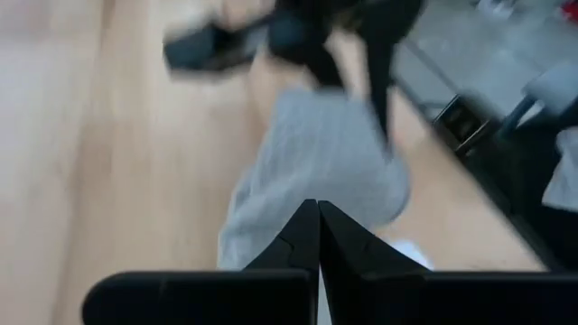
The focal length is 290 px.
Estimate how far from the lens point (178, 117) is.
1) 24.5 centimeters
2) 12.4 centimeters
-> 1) 24.5 centimeters
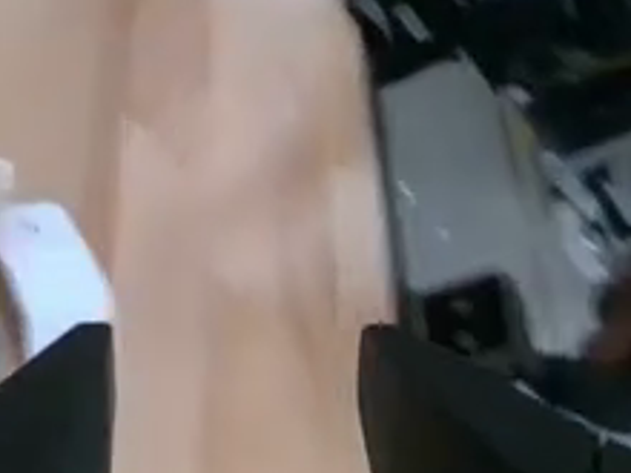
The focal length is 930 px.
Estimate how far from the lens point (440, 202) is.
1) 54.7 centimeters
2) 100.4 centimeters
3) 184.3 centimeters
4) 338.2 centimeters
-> 4) 338.2 centimeters
